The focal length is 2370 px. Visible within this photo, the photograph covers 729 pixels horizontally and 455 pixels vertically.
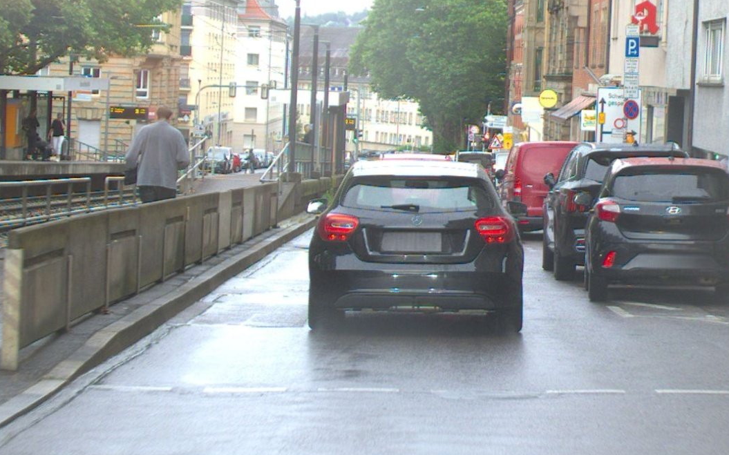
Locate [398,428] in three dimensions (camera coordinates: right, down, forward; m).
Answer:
(0.17, 0.98, 11.68)

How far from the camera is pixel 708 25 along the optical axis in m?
53.7

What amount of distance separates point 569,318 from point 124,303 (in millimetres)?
3880

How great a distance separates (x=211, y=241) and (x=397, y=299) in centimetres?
755

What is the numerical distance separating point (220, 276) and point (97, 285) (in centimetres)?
634

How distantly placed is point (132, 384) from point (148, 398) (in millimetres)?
730

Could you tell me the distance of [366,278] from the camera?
18.6 meters

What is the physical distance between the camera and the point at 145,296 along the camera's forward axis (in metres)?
19.5

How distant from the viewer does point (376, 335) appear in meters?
18.7

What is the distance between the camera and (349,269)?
1863cm

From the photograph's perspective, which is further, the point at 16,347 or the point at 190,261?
the point at 190,261

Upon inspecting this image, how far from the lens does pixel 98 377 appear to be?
47.2ft

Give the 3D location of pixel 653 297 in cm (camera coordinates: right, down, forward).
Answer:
(290, 70, 2369)

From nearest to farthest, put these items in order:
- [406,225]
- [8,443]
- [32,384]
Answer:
[8,443] → [32,384] → [406,225]

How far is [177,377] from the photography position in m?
14.5

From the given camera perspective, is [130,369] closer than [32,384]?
No

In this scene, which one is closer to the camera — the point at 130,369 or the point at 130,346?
the point at 130,369

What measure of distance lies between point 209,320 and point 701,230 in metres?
6.30

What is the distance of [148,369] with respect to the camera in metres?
15.1

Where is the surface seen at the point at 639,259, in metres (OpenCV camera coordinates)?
(2.76, 0.32, 23.71)

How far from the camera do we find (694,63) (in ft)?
183

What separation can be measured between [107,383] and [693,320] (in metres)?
8.00

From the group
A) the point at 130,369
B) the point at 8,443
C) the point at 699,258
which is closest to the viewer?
the point at 8,443
